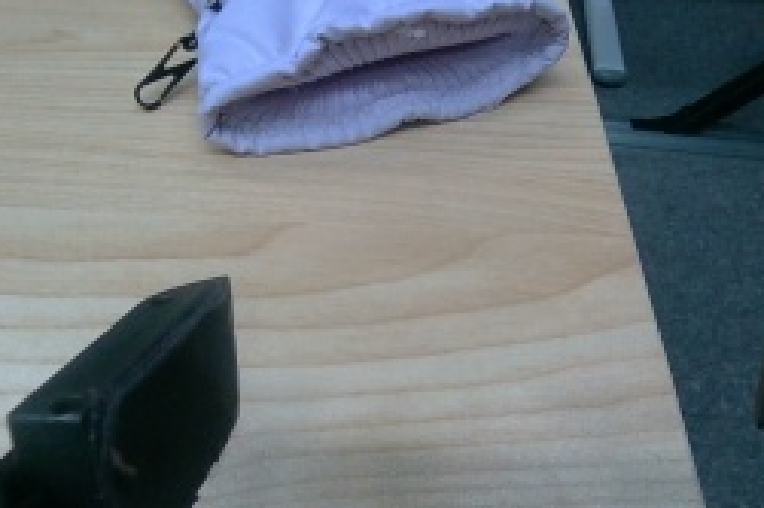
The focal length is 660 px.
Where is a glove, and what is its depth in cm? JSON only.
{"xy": [366, 34], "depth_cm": 18.3}
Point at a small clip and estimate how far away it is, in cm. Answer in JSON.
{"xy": [165, 71], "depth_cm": 21.9}
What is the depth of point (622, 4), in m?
1.704
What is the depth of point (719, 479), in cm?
83.0
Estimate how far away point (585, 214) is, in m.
0.185
